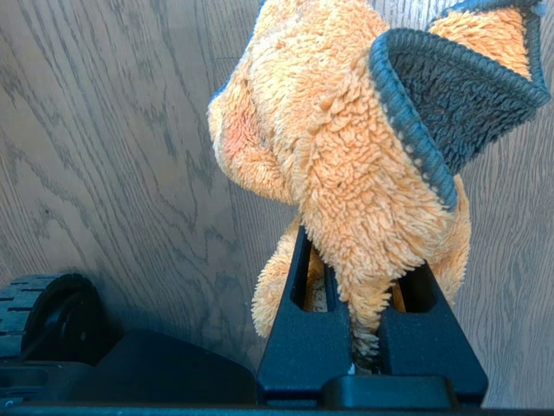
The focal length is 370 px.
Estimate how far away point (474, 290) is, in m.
0.508
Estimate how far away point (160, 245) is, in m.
0.473
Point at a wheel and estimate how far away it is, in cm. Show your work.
Pixel: (22, 311)
Edge pixels: (3, 288), (41, 333)
Span in the image = √((41 - 3)² + (333 - 288)²) = 59 px
Actual span ≈ 6.5 cm
Distance = focal length × actual span / span in the image = 370 × 6.5 / 59 = 40.8 cm
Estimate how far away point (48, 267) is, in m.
0.484
